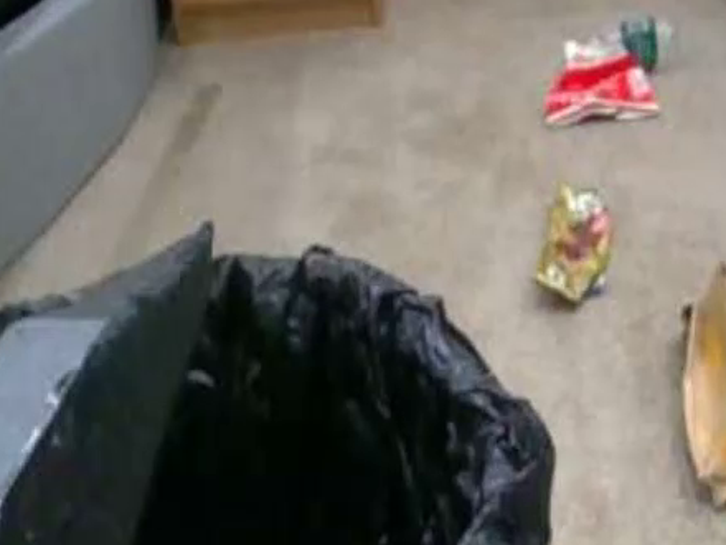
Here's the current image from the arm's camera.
Which one is farther, camera-wise: point column 513, row 293 or point column 568, row 104? -> Point column 568, row 104.
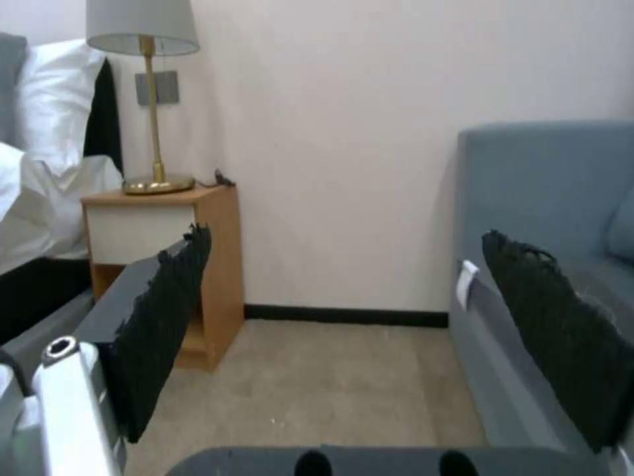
Which one is farther, camera-wise: point column 440, row 253 or point column 187, row 45? -> Point column 440, row 253.
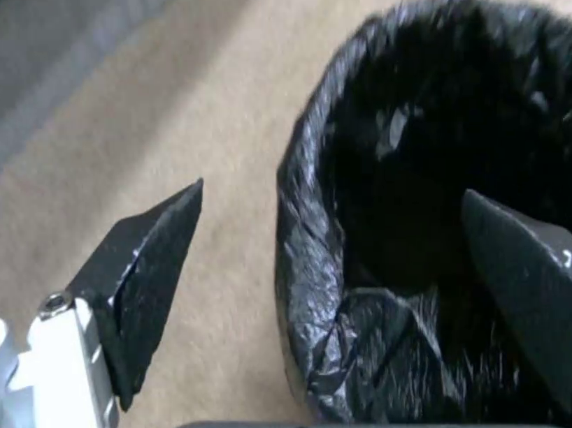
Which one is farther, camera-wise: point column 184, row 109 or point column 218, row 396? -> Point column 184, row 109.
